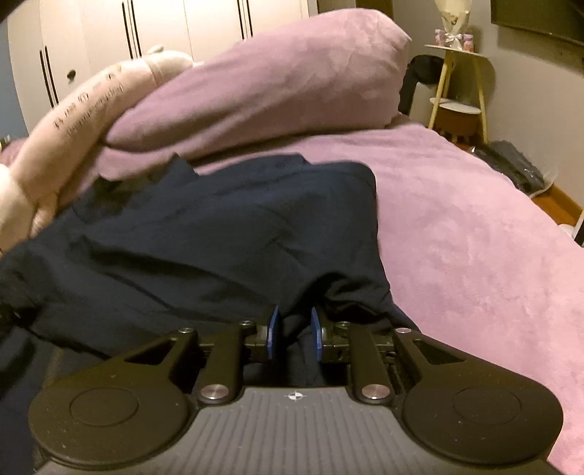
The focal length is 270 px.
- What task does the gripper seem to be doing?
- It seems to be handling or folding a dark piece of fabric on a bed.
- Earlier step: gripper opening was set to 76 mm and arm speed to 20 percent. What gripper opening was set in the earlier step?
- 76 mm
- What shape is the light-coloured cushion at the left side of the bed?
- It is long and rounded, like a tube.
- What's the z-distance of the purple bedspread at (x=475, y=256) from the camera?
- I'd estimate 19.7 centimeters.
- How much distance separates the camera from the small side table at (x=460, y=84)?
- Approximately 146.8 centimeters.
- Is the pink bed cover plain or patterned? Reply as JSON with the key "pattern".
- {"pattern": "plain"}
